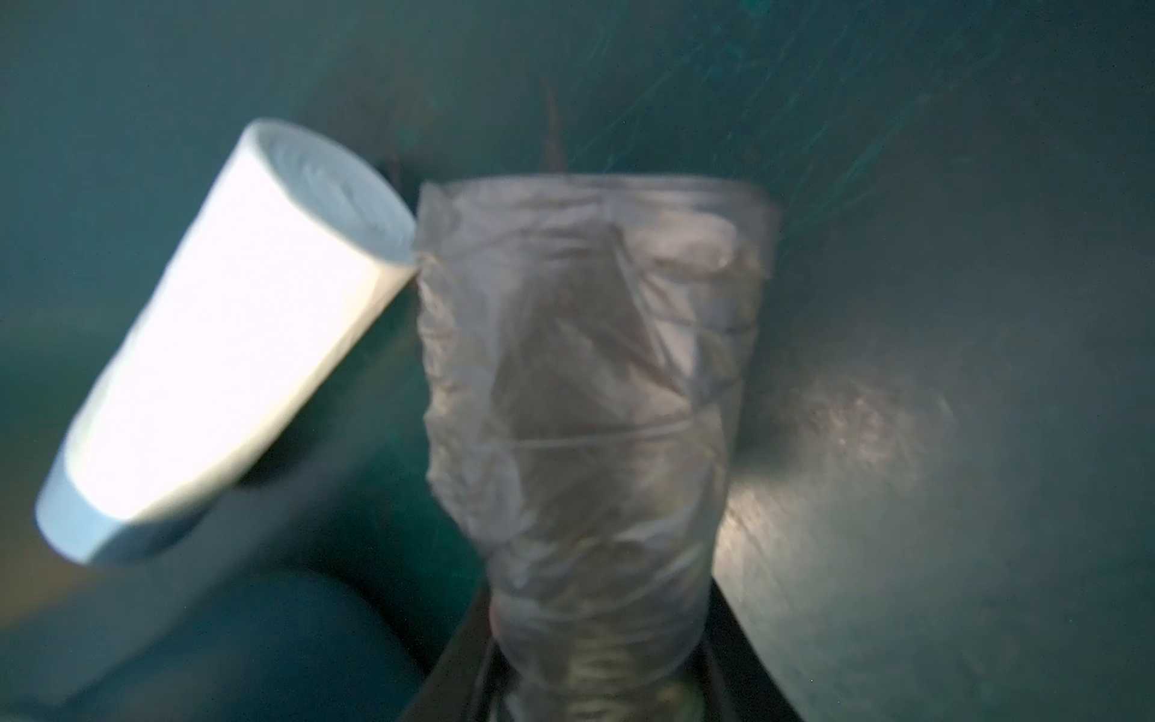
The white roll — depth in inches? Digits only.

4

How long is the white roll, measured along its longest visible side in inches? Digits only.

6

